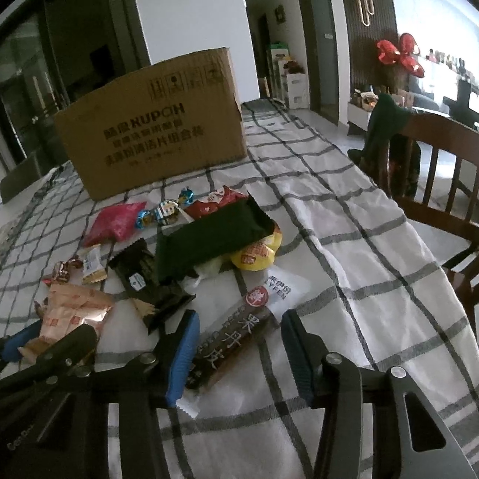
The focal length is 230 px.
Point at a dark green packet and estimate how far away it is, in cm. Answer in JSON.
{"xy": [240, 223], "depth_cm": 15.9}
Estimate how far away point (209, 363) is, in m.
0.109
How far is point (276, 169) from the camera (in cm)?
25.0
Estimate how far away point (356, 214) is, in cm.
18.1
